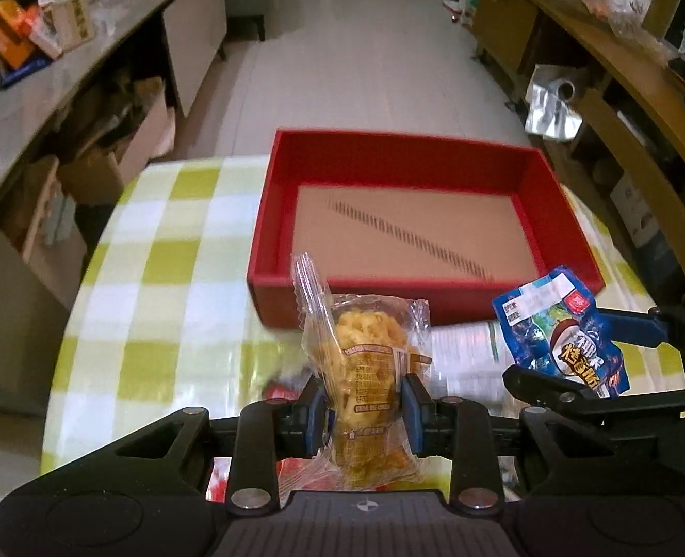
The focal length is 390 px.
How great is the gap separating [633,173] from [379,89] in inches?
30.82

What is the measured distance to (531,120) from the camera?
783 mm

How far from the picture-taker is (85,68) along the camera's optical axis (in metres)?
0.349

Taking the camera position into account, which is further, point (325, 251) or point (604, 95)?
point (604, 95)

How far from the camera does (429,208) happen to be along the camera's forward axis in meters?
0.397

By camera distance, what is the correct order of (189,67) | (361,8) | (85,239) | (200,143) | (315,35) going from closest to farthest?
(85,239), (189,67), (200,143), (315,35), (361,8)

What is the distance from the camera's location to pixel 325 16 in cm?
146.4

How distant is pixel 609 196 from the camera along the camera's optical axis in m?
0.659

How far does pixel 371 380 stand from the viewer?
13.4 centimetres

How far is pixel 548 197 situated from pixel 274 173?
270 mm

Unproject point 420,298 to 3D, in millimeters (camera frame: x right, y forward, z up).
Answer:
(56, 273, -14)

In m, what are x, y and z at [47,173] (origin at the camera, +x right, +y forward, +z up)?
(-0.390, 0.382, 0.142)

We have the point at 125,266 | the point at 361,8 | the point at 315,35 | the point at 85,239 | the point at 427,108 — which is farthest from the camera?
the point at 361,8

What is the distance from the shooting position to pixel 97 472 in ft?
0.190

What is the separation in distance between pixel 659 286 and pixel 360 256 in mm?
561

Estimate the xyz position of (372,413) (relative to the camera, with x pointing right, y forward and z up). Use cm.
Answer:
(1.0, 13.1, -4.8)

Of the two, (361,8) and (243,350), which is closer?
(243,350)

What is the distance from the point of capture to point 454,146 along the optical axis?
371 mm

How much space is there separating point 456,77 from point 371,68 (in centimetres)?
29.6

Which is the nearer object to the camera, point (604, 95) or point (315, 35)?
point (604, 95)

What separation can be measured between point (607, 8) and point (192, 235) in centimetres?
100.1

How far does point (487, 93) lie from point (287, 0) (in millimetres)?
1283

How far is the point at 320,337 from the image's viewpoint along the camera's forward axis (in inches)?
5.73
